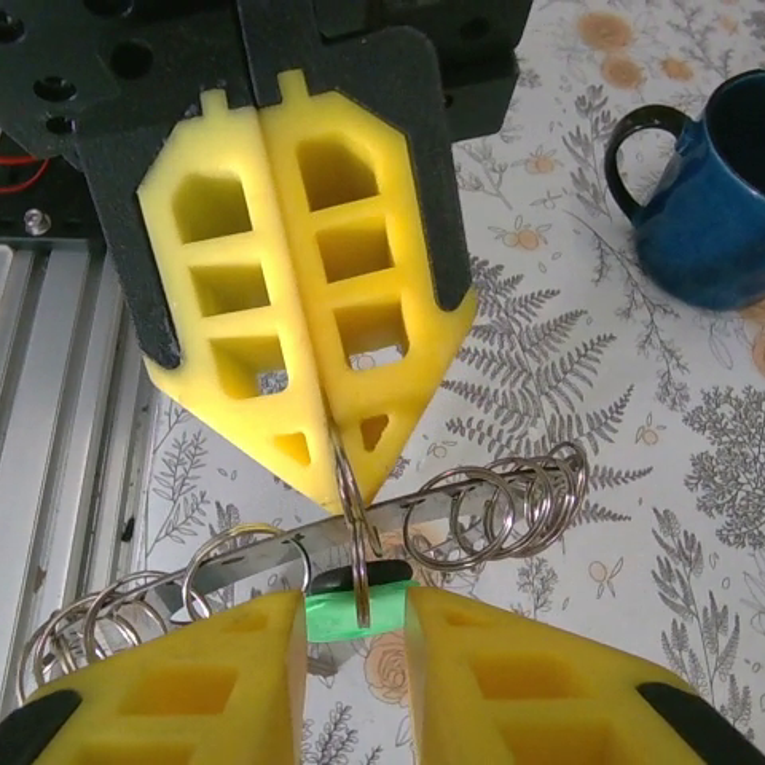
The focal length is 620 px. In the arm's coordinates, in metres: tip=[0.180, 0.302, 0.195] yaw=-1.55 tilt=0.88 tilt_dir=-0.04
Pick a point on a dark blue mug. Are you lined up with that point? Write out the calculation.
Dark blue mug: at (753, 198)
Spot straight below the gripper: (347, 629)
Error right in the picture ~ 0.180 m
Error up in the picture ~ 0.172 m
Picture right, in the arm's axes = (cos(yaw), sin(yaw)) = (cos(-1.55), sin(-1.55)) = (0.021, -1.000)
Picture up, in the arm's axes = (-sin(yaw), cos(yaw)) = (1.000, 0.021)
Move = error right * picture right + error up * picture up = 0.180 * (0.021, -1.000) + 0.172 * (1.000, 0.021) = (0.176, -0.176) m
Target = tip + move = (0.180, 0.302) + (0.176, -0.176) = (0.356, 0.126) m
Distance to move = sqrt(0.176**2 + (-0.176)**2) = 0.249 m
Lined up (within 0.02 m)? 0.249 >= 0.02, so no
